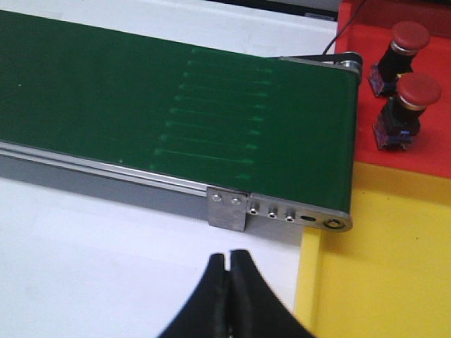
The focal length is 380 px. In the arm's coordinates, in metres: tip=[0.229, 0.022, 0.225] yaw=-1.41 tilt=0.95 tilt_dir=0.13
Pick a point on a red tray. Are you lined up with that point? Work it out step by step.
Red tray: at (446, 116)
Where the gripper would land, going straight down: below the picture
Error right in the picture ≈ 0.243 m
Error up in the picture ≈ 0.250 m
Picture right, in the arm's axes = (cos(yaw), sin(yaw)) = (cos(-1.41), sin(-1.41)) = (0.160, -0.987)
Picture up, in the arm's axes = (-sin(yaw), cos(yaw)) = (0.987, 0.160)
Move = error right * picture right + error up * picture up = 0.243 * (0.160, -0.987) + 0.250 * (0.987, 0.160) = (0.286, -0.200) m
New position = tip + move = (0.229, 0.022) + (0.286, -0.200) = (0.515, -0.178) m
Distance to move = sqrt(0.286^2 + (-0.200)^2) = 0.349 m
Lined up (within 0.02 m)? 0.349 >= 0.02, so no
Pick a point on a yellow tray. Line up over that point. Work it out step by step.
Yellow tray: at (392, 272)
Where the gripper would land, going straight down: below the picture
Error right in the picture ≈ 0.143 m
Error up in the picture ≈ 0.077 m
Picture right, in the arm's axes = (cos(yaw), sin(yaw)) = (cos(-1.41), sin(-1.41)) = (0.160, -0.987)
Picture up, in the arm's axes = (-sin(yaw), cos(yaw)) = (0.987, 0.160)
Move = error right * picture right + error up * picture up = 0.143 * (0.160, -0.987) + 0.077 * (0.987, 0.160) = (0.099, -0.129) m
New position = tip + move = (0.229, 0.022) + (0.099, -0.129) = (0.328, -0.107) m
Distance to move = sqrt(0.099^2 + (-0.129)^2) = 0.163 m
Lined up before the move (within 0.02 m)? 0.163 >= 0.02, so no
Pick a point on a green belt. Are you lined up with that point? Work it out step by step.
Green belt: at (136, 86)
Where the gripper would land, going straight down: below the picture
Error right in the picture ≈ -0.081 m
Error up in the picture ≈ 0.224 m
Picture right, in the arm's axes = (cos(yaw), sin(yaw)) = (cos(-1.41), sin(-1.41)) = (0.160, -0.987)
Picture up, in the arm's axes = (-sin(yaw), cos(yaw)) = (0.987, 0.160)
Move = error right * picture right + error up * picture up = -0.081 * (0.160, -0.987) + 0.224 * (0.987, 0.160) = (0.208, 0.116) m
New position = tip + move = (0.229, 0.022) + (0.208, 0.116) = (0.437, 0.138) m
Distance to move = sqrt(0.208^2 + 0.116^2) = 0.238 m
Lined up (within 0.02 m)? 0.238 >= 0.02, so no
